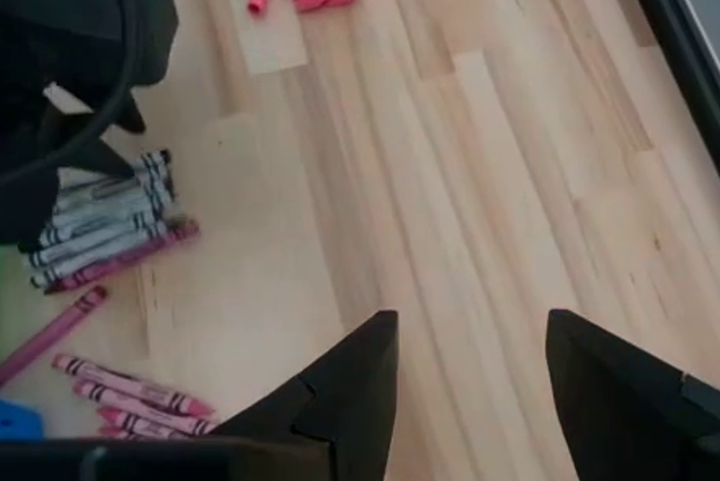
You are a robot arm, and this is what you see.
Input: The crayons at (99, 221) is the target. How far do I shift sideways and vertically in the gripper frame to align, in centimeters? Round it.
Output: Move the gripper 21 cm left and 4 cm down.
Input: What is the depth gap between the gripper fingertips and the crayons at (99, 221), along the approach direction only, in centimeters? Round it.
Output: About 20 cm, forward only.
